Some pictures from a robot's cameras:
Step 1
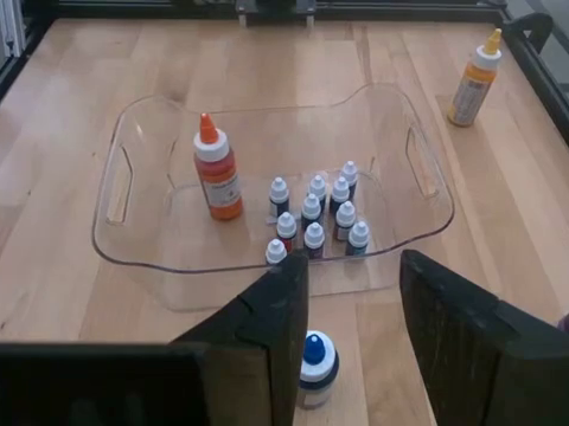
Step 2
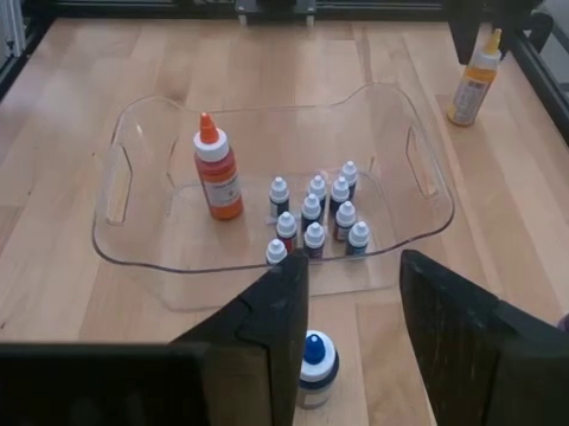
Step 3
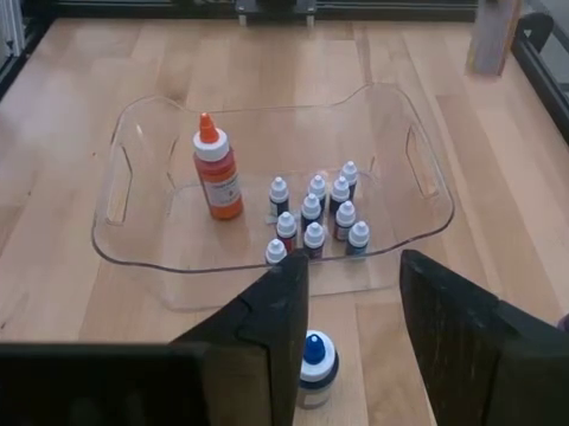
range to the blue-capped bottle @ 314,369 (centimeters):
23.1
